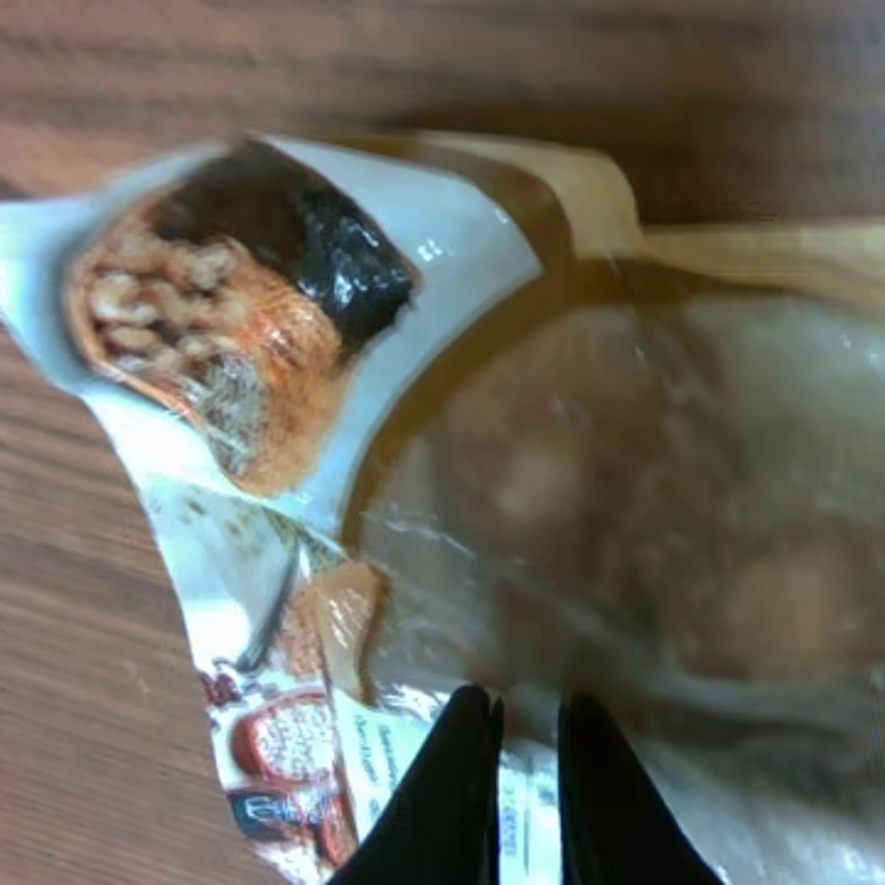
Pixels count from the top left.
tool tip to the packet along axis	20 mm
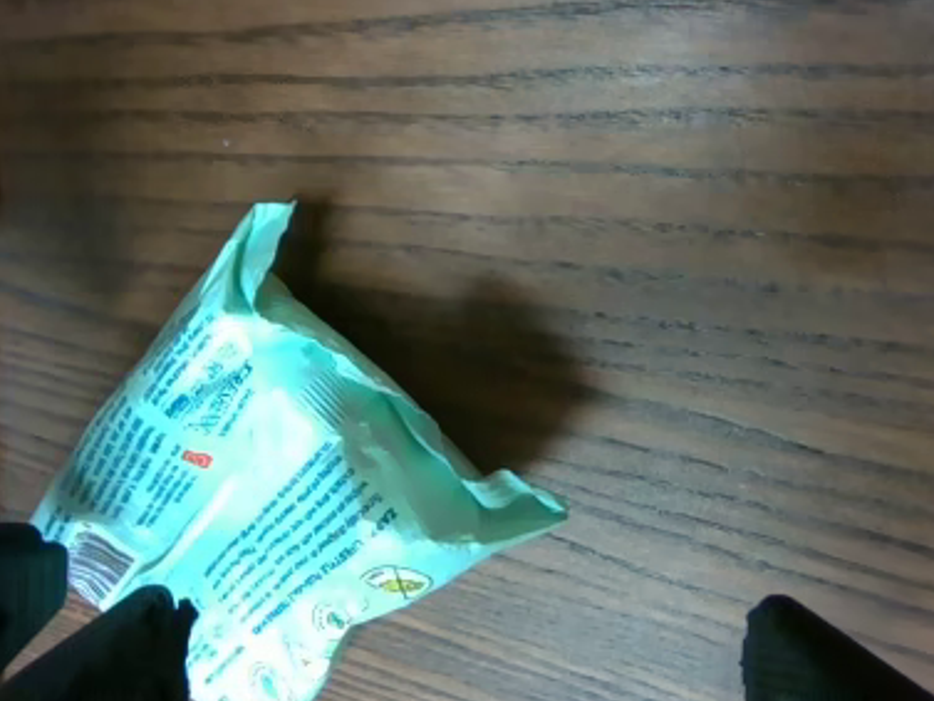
tool tip to the barcode along axis	72 mm
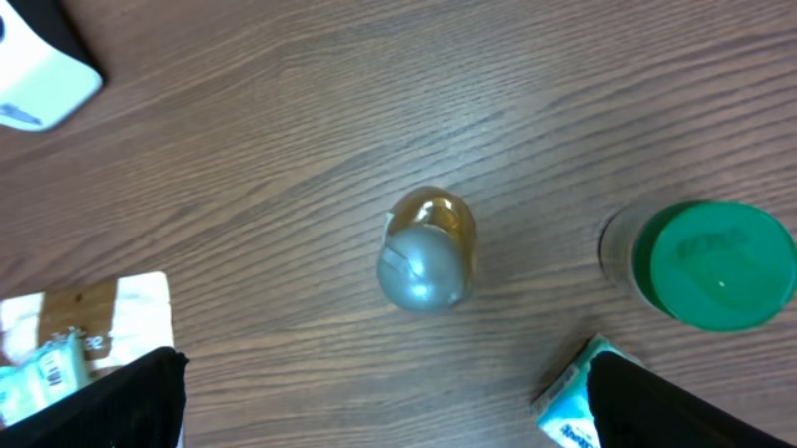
tool tip to the small teal packet near (561, 406) along axis	121 mm
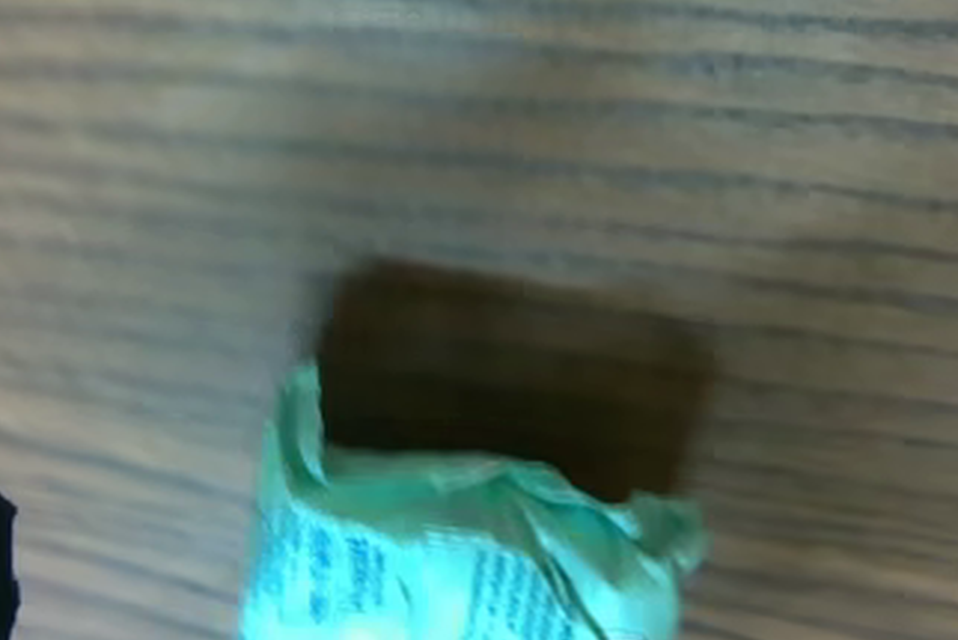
tool tip to the packet near (459, 590) along axis	31 mm
